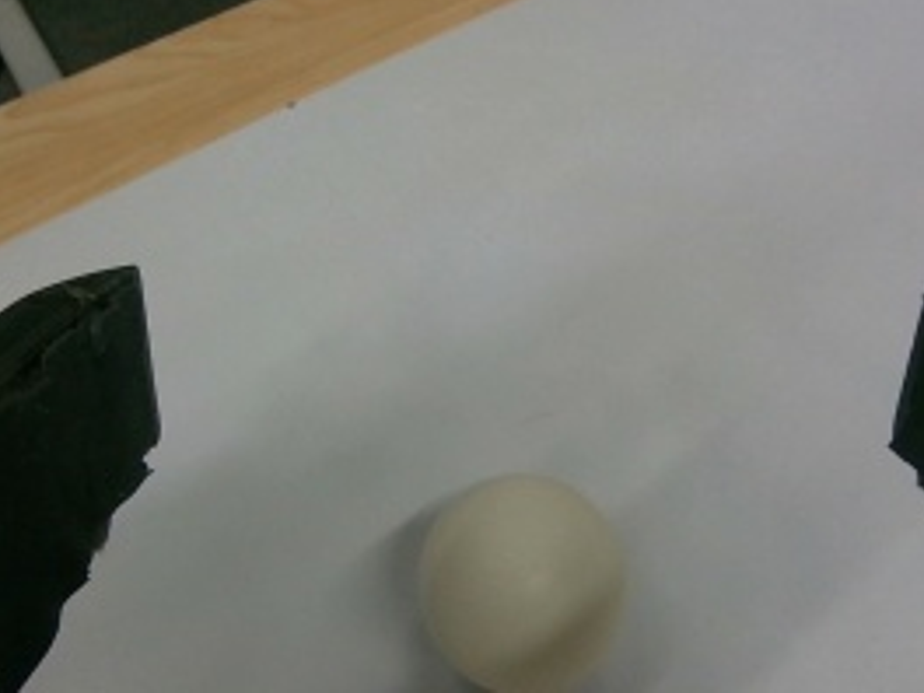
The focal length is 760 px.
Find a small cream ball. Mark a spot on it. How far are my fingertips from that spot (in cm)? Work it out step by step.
Where the fingertips would meet: pixel (519, 325), depth ≈ 11.4 cm
Small cream ball: pixel (519, 579), depth ≈ 13.1 cm
Ahead = object depth - fingertip depth = 13.1 - 11.4 = 1.7 cm
Right of the fingertips ≈ 0.2 cm
Down from the fingertips ≈ 4.5 cm
Total distance = √(ahead² + right² + down²) = √(1.7² + 0.2² + 4.5²) = 4.8 cm
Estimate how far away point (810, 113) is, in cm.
25.4
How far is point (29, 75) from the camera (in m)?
1.240
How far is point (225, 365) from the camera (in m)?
0.200
